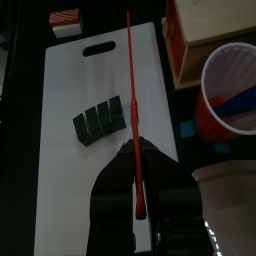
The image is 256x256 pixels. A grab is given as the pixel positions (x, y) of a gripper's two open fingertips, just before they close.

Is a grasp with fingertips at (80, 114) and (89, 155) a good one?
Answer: Yes

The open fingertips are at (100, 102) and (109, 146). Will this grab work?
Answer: Yes

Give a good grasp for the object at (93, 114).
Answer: [[112, 96], [130, 136]]

